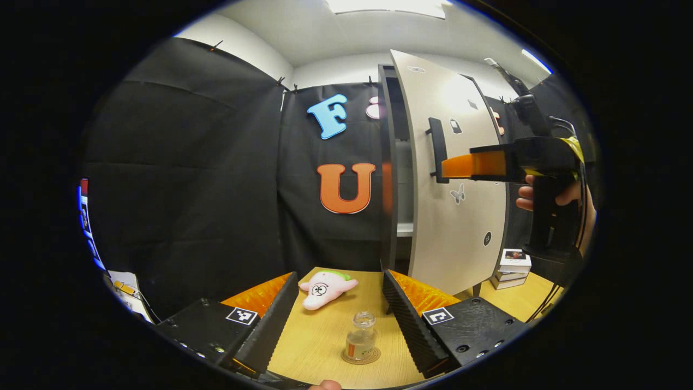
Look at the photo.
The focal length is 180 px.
Range to pixel (210, 196) in inches? Format: JSON Answer: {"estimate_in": 22.9}
Tell me how far into the scene pixel (350, 161) sits, measured from the camera. Report lengths in inches. Format: JSON Answer: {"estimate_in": 35.5}
I want to know how far the pink plush toy is from the camera. Report lengths in inches. Format: JSON Answer: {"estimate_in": 20.0}
